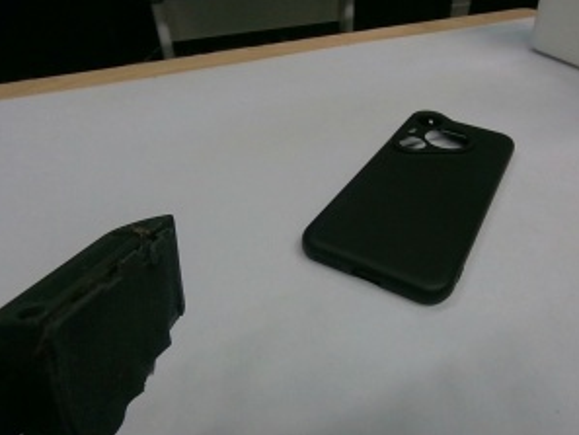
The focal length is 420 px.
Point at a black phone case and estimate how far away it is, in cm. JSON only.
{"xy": [392, 233], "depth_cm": 20.8}
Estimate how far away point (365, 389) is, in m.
0.156
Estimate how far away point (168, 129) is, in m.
0.301
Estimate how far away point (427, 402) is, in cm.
15.3
